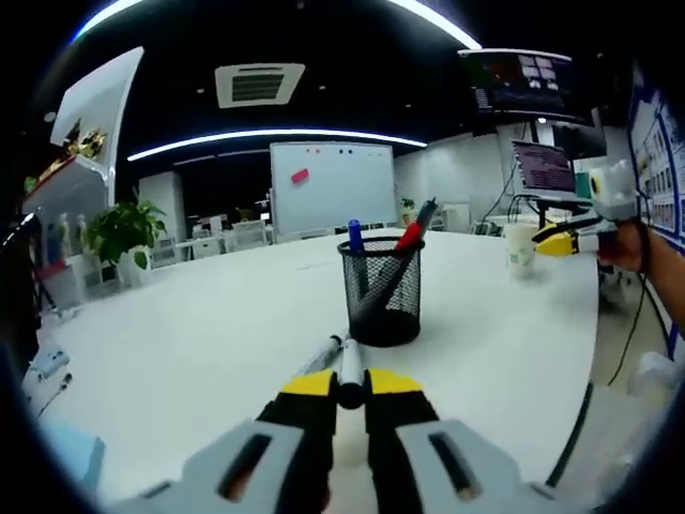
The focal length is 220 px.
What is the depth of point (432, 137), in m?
4.936
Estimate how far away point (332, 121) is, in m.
3.767
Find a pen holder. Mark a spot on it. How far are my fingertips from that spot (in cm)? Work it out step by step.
Where the fingertips would meet: at (346, 347), depth ≈ 12.4 cm
Pen holder: at (381, 273), depth ≈ 19.2 cm
Ahead = object depth - fingertip depth = 19.2 - 12.4 = 6.8 cm
Right of the fingertips ≈ 2.9 cm
Down from the fingertips ≈ -3.9 cm
Total distance = √(ahead² + right² + down²) = √(6.8² + 2.9² + (-3.9)²) = 8.4 cm
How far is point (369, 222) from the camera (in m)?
1.564
